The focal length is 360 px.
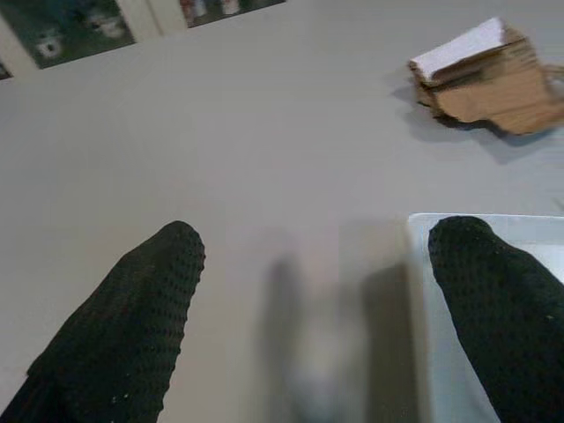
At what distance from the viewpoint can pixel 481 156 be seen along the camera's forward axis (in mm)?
214

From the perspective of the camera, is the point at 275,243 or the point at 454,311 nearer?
the point at 454,311

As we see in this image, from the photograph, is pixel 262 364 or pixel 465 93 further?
pixel 465 93

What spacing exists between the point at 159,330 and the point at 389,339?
0.105 m

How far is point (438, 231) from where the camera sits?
0.095 metres

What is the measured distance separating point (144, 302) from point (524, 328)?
68 mm

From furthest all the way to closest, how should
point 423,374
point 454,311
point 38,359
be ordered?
point 423,374, point 454,311, point 38,359

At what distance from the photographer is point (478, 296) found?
3.13 inches

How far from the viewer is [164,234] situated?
9.0 centimetres

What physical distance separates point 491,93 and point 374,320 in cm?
16.8

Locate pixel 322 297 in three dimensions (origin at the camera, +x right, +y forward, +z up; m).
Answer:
(0.016, 0.163, -0.038)

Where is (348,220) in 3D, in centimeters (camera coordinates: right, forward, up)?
(3.3, 19.1, -0.4)

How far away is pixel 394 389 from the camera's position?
0.134 meters

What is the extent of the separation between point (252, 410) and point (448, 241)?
9.8 cm

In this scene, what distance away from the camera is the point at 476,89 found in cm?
22.5

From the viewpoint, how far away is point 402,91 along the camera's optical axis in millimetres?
270

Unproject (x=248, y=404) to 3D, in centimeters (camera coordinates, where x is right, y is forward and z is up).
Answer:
(-1.4, 13.8, -7.3)

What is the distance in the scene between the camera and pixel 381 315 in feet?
0.501

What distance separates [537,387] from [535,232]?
108 millimetres

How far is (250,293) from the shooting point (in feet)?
0.556

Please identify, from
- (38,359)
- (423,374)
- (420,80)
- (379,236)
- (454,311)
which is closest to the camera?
(38,359)

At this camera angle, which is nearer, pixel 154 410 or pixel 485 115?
pixel 154 410

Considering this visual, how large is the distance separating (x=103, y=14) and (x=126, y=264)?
39.53 inches
